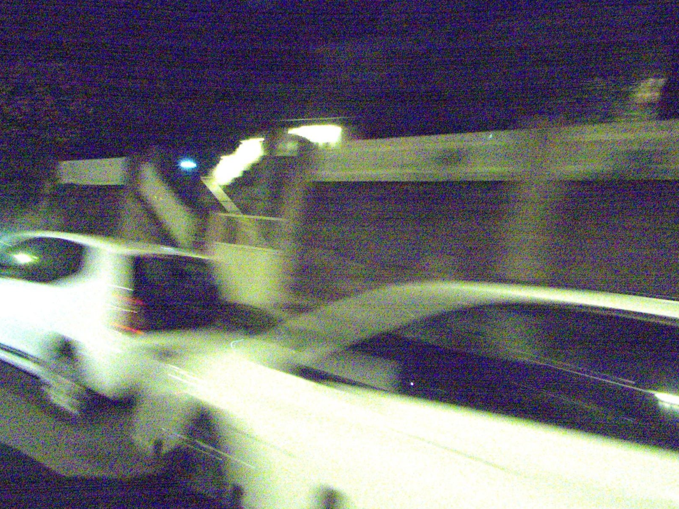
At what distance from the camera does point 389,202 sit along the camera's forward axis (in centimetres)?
618

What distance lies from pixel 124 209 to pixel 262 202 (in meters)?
3.12

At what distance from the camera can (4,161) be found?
1238 centimetres

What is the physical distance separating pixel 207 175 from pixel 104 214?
2.62 meters

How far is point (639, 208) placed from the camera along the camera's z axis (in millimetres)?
4560

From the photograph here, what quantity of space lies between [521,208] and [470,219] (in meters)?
0.63

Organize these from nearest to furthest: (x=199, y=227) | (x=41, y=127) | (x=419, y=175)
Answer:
1. (x=419, y=175)
2. (x=199, y=227)
3. (x=41, y=127)

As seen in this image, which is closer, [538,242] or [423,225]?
[538,242]

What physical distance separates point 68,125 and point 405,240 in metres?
13.2

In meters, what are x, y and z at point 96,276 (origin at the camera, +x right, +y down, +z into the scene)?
(-1.98, 0.17, 3.45)

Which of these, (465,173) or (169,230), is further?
(169,230)

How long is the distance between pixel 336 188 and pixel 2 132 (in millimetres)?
12894

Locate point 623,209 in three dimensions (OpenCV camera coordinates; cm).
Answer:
(316, -48, 463)

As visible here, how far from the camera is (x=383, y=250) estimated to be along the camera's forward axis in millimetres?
6094

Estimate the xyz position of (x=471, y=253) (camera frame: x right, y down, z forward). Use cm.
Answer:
(173, -1, 545)

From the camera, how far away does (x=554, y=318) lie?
1.60 m

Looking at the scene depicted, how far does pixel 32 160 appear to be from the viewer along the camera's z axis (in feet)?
40.6

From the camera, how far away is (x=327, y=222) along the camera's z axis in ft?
22.0

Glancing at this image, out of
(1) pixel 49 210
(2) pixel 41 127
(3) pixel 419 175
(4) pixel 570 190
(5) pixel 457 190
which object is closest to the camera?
(4) pixel 570 190

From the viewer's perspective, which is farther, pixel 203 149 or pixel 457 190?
pixel 203 149

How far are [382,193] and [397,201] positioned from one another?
27cm

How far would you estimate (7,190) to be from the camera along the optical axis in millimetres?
12097

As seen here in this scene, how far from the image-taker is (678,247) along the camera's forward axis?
4.33 m
